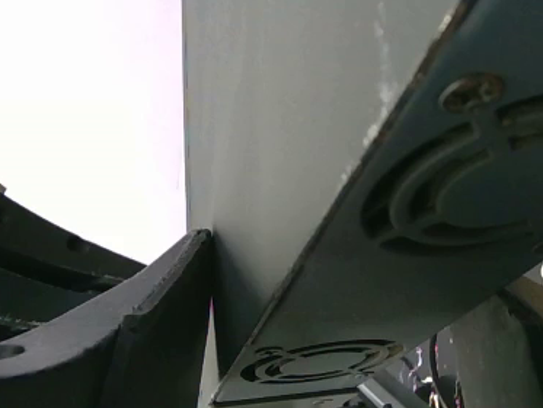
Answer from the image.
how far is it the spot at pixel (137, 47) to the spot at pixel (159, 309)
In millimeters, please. 850 mm
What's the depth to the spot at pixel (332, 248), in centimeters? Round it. 7 cm
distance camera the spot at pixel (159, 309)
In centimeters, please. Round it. 10 cm
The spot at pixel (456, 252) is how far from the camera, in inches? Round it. 3 in
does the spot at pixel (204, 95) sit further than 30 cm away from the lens no
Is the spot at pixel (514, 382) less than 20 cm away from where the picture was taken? yes
